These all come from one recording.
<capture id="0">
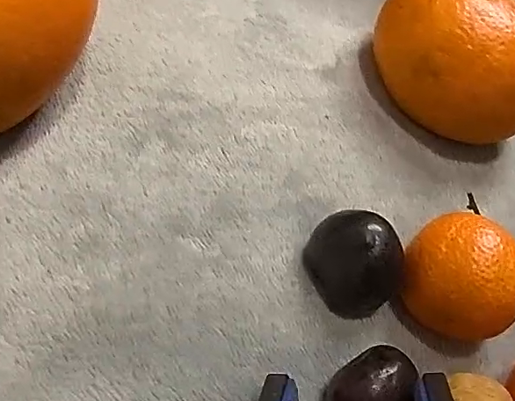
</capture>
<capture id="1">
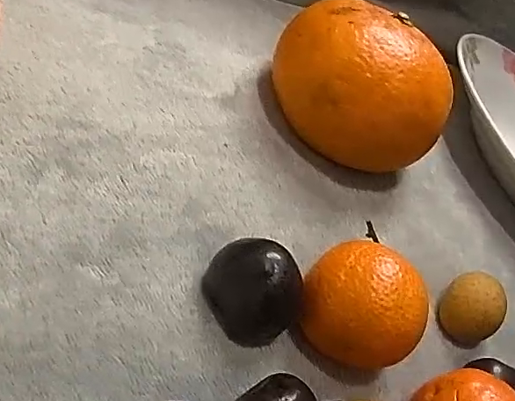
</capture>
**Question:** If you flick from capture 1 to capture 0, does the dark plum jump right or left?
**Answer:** right

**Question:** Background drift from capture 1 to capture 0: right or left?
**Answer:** right

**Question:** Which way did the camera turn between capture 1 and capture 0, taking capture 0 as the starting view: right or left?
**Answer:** right

